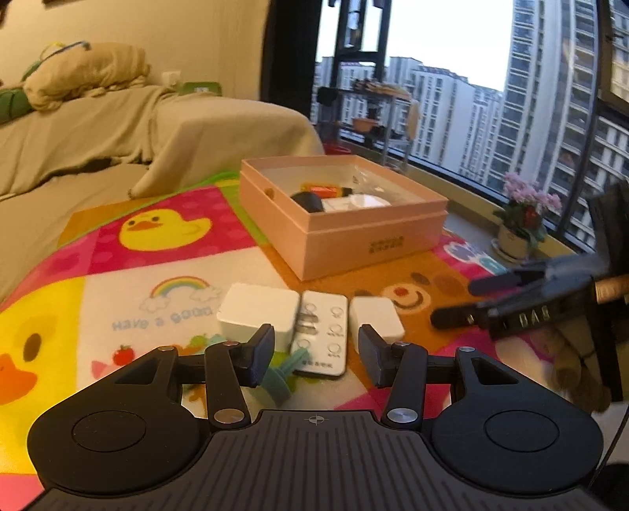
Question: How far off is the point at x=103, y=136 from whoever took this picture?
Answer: 762 mm.

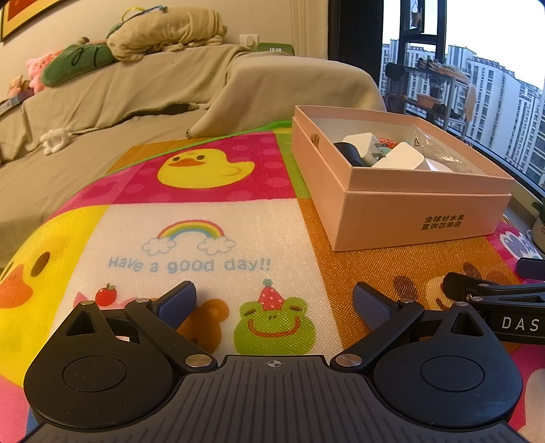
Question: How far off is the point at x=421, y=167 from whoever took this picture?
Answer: 202 mm.

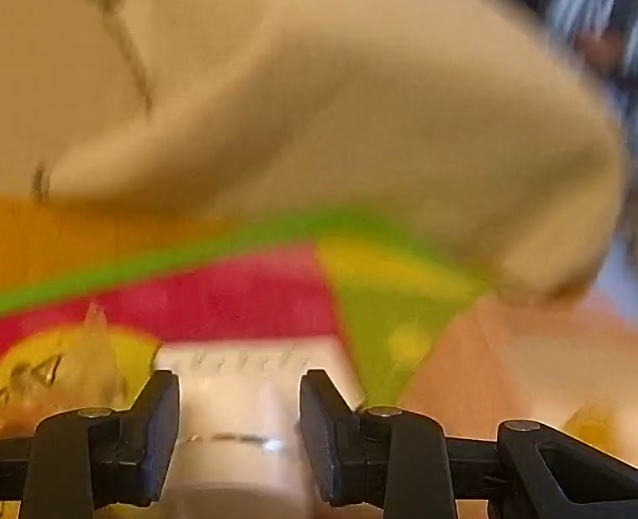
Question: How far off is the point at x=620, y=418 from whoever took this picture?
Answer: 328 mm.

